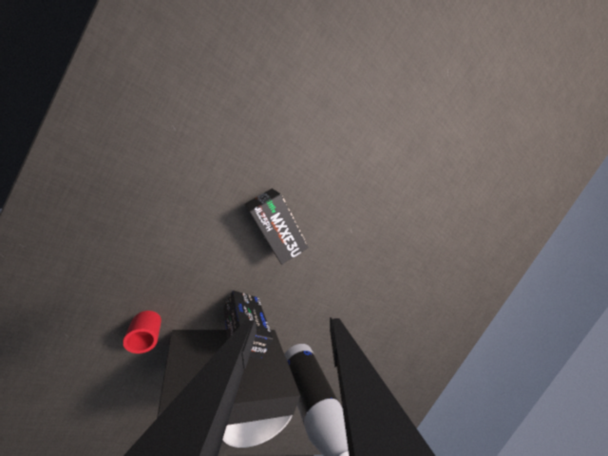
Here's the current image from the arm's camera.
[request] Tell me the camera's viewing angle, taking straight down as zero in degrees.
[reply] 28°
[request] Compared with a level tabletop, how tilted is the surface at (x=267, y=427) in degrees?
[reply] 60°
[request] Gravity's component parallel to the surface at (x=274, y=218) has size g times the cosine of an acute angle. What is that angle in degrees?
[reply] 90°
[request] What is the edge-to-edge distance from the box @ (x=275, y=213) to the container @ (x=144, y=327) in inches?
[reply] 6.2 inches
